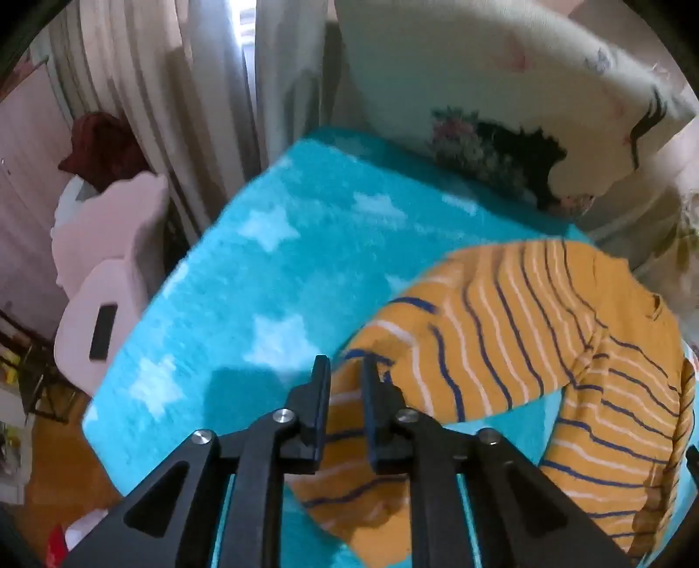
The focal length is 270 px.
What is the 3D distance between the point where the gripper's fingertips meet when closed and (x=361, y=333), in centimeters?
3.2

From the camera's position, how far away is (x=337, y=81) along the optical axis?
0.256 m

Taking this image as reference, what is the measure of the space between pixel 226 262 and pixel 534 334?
0.274 metres

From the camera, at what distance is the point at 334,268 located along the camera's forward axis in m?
0.214

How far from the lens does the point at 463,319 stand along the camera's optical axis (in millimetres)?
194

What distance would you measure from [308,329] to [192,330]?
89 millimetres

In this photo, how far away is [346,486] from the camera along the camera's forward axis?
12.1 centimetres

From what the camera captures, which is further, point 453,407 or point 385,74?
point 385,74

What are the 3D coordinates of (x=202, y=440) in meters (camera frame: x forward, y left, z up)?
(0.061, 0.041, -0.043)

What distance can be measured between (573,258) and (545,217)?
0.233ft

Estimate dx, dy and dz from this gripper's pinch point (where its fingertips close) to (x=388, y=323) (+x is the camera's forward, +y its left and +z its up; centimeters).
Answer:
(3.1, -2.6, 1.6)

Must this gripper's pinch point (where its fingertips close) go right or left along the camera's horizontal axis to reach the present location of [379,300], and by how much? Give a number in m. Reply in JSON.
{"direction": "right", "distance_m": 0.026}

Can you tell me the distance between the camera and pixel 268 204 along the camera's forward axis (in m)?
0.234

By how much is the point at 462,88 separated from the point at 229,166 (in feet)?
1.205

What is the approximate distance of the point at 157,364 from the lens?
0.524 feet

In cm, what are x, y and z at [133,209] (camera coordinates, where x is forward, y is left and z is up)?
(45.6, 49.4, 19.3)

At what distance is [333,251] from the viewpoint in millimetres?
222

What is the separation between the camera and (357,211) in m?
0.248

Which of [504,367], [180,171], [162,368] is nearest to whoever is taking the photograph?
[162,368]

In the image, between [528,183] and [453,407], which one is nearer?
[453,407]

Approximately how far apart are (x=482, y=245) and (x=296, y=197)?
7.22 inches

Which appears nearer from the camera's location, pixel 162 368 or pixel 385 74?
pixel 162 368

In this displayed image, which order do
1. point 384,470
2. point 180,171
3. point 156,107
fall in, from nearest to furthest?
point 384,470 < point 156,107 < point 180,171

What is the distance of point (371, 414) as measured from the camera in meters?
0.082

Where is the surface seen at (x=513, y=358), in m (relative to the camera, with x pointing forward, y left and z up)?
(0.183, -0.137, -0.054)

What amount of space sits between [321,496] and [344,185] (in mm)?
269

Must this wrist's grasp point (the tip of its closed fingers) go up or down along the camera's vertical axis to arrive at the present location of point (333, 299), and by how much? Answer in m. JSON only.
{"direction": "up", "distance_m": 0.030}
